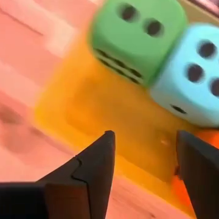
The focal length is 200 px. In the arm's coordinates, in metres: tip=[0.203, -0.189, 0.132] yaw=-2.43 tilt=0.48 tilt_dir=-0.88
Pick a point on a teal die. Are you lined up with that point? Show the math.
Teal die: at (208, 72)
Going straight down, the gripper lands at: (138, 137)
Gap right in the picture ≈ 0.060 m
Gap up in the picture ≈ 0.059 m
Picture right, in the arm's axes = (cos(yaw), sin(yaw)) = (cos(-2.43), sin(-2.43)) = (-0.757, -0.653)
Picture up, in the arm's axes = (-sin(yaw), cos(yaw)) = (0.653, -0.757)
Move = gap right × picture right + gap up × picture up = 0.060 × (-0.757, -0.653) + 0.059 × (0.653, -0.757) = (-0.007, -0.084) m
New position = tip + move = (0.203, -0.189) + (-0.007, -0.084) = (0.196, -0.273) m
Distance to move = √((-0.007)² + (-0.084)²) = 0.084 m
Lined up (within 0.02 m)? 0.084 ≥ 0.02, so no
